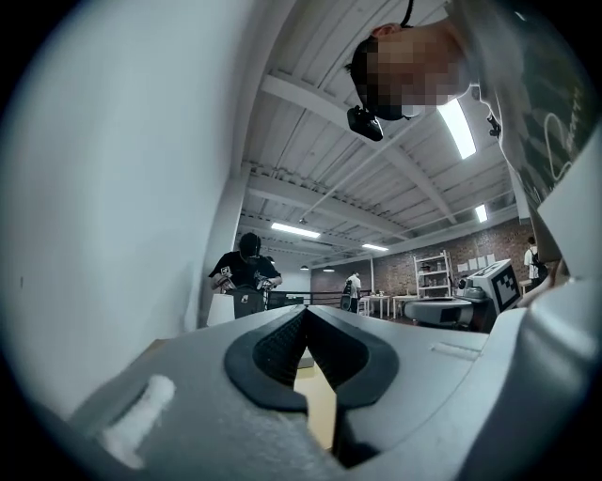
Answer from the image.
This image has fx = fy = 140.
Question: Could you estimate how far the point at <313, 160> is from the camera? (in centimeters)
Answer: 196.2 centimeters.

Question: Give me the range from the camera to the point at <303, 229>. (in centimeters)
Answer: 316.3 centimeters.

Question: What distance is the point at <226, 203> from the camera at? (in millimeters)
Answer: 1627 millimeters.

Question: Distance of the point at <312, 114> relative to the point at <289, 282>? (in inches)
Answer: 197.4 inches.

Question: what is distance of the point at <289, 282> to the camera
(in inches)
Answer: 205.6 inches.

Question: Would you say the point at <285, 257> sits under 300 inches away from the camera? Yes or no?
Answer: Yes.

